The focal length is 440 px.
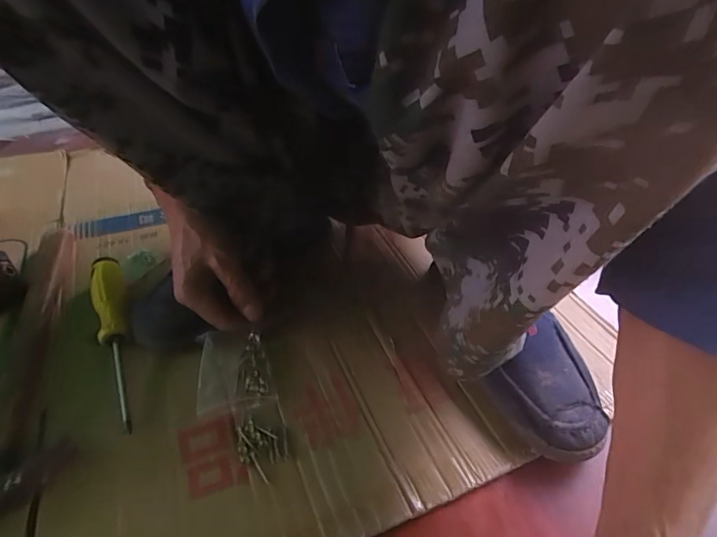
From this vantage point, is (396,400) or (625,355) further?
(396,400)

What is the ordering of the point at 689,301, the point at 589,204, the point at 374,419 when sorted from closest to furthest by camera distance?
the point at 589,204
the point at 689,301
the point at 374,419

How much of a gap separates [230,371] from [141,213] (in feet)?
1.012

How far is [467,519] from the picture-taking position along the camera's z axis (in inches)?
13.38

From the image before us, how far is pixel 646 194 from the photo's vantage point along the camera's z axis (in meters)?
0.143

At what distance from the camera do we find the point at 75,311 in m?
0.471

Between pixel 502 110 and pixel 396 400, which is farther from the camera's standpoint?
pixel 396 400

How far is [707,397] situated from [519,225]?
0.140 metres

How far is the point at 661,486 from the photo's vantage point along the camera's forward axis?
232 mm

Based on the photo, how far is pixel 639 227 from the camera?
151mm

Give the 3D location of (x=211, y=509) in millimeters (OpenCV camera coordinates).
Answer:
(-110, 180, 326)

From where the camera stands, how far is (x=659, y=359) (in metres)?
0.252

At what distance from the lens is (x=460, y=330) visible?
1.094 feet

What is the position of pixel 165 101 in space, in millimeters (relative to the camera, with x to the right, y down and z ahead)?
(-114, -99, 259)

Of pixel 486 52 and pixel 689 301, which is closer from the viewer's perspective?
pixel 486 52

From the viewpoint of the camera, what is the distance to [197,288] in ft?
1.264

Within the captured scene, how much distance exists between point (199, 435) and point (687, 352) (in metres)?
0.353

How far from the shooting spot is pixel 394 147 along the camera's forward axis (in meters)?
0.179

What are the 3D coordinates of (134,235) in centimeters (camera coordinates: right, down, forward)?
(-29.1, -4.2, 56.7)

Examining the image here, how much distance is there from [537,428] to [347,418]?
0.526 ft

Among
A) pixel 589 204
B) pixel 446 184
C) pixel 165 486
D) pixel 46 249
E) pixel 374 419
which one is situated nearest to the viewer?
pixel 589 204

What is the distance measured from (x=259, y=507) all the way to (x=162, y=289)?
237mm

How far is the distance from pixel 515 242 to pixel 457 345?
0.121 meters
